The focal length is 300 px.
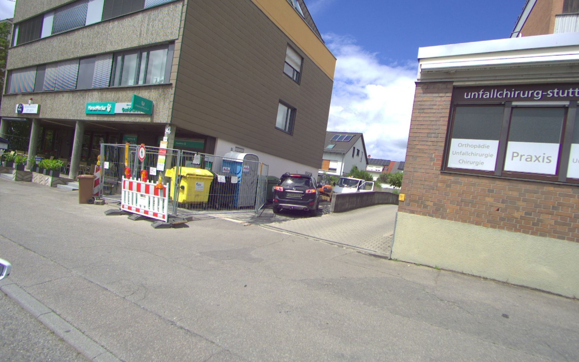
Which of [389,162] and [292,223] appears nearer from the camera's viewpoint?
[292,223]

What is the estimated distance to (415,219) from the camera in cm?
652

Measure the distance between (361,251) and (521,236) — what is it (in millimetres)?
3164

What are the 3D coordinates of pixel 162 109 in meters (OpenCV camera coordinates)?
(-4.79, -2.85, 11.11)

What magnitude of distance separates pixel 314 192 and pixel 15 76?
21.1 meters

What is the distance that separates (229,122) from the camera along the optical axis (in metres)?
13.4

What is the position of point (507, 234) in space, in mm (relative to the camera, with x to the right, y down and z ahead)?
(4121, 836, 5673)

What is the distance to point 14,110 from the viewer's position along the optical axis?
18.6 m

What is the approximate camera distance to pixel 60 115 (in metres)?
15.4

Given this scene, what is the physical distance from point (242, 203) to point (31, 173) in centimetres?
1037

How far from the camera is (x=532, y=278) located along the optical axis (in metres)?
5.43

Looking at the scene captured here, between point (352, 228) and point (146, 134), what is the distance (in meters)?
11.2

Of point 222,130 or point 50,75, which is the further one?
point 50,75

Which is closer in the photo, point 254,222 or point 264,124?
point 254,222

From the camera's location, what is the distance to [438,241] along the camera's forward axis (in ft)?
20.5

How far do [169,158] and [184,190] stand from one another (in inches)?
58.9

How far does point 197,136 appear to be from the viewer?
12975 millimetres

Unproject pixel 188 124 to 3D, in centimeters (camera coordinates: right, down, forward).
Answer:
(-397, -242, 1155)

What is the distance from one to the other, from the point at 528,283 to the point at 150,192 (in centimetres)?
882

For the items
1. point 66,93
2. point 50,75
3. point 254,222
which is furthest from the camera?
point 50,75

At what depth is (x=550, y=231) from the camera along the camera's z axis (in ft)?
17.6

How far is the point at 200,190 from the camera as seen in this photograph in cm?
1100

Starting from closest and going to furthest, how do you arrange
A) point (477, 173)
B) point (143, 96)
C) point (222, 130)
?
point (477, 173) → point (143, 96) → point (222, 130)
